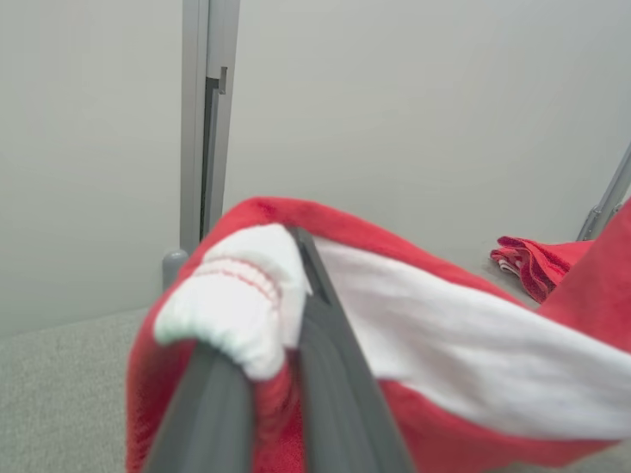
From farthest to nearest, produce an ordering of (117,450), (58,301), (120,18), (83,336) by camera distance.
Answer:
(58,301), (120,18), (83,336), (117,450)

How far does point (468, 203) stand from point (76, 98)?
706 mm

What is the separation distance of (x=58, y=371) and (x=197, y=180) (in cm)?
32.9

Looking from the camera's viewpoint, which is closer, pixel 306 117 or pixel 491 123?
pixel 306 117

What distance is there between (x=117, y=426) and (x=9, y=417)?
2.51 inches

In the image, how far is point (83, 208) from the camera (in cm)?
49.6

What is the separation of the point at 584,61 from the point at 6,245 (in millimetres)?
980

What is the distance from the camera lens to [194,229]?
58.7 centimetres

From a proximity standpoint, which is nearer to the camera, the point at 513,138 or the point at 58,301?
the point at 58,301

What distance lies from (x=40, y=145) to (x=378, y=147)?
46.9 cm

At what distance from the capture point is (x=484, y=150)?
0.80 metres

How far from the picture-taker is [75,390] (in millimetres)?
255

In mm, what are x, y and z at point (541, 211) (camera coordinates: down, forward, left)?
(-59, 997, -517)

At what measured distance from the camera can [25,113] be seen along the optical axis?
0.42 m

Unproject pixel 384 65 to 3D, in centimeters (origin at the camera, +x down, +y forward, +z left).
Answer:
(-24.6, 60.0, -9.9)

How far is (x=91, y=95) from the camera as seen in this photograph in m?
0.44

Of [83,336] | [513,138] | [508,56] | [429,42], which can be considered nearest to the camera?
[83,336]

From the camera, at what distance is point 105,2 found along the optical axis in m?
0.40

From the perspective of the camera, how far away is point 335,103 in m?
0.59

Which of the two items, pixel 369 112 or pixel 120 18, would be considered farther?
pixel 369 112

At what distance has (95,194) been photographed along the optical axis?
495 mm

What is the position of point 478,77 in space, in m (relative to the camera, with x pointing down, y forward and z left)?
(-0.264, 0.701, -0.269)
